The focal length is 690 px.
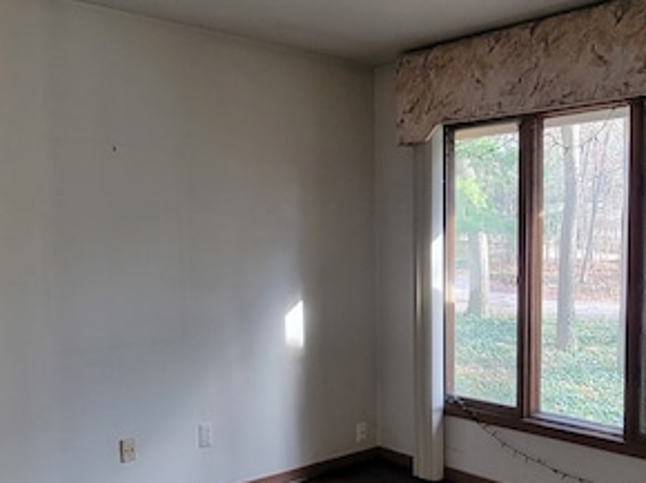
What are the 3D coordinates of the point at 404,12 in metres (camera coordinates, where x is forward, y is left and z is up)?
(3.48, -0.42, 1.13)

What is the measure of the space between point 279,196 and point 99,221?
1050 millimetres

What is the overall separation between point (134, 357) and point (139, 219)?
70 centimetres

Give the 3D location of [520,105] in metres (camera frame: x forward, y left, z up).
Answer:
(3.60, -1.05, 0.71)

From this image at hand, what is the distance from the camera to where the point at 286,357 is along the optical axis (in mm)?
4237

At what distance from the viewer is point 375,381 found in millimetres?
4631

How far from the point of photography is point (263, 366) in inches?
163

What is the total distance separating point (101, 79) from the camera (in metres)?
3.64

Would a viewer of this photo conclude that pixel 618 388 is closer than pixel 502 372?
Yes

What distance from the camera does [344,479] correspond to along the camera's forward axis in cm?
428

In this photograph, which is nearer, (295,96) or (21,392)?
(21,392)

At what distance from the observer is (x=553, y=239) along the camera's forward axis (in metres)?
3.64

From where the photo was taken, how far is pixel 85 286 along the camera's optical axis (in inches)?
140

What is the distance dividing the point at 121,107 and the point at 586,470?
118 inches

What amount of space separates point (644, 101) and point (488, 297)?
4.60 feet

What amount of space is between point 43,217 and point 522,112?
241 centimetres

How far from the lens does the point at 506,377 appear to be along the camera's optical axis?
12.7ft

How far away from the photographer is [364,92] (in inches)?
183

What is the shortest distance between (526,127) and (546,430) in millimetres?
1654

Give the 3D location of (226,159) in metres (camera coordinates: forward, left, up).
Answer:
(4.02, 0.51, 0.45)

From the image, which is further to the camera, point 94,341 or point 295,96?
point 295,96
